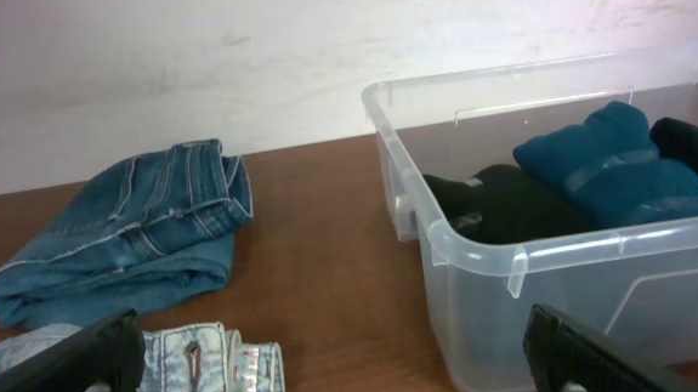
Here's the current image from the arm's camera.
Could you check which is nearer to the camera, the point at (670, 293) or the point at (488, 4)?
point at (670, 293)

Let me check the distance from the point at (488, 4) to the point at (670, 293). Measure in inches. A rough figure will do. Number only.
19

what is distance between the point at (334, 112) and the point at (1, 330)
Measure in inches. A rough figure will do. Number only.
18

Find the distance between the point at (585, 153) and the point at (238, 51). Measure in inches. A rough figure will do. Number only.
17

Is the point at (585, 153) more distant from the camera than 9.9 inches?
Yes

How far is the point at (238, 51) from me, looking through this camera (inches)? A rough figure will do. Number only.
21

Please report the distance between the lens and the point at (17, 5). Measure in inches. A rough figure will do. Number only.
19

